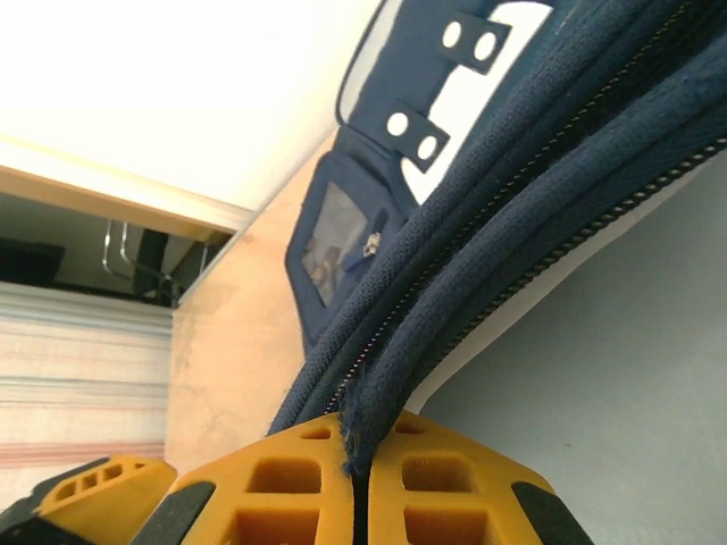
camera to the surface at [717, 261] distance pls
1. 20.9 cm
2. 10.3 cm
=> 1
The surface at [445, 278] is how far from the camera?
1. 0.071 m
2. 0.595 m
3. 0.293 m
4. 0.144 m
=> 1
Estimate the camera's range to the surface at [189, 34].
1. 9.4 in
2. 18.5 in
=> 2
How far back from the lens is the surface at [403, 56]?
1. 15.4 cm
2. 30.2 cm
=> 2
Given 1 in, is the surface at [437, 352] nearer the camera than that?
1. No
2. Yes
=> 1
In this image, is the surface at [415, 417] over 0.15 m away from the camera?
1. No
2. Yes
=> 1
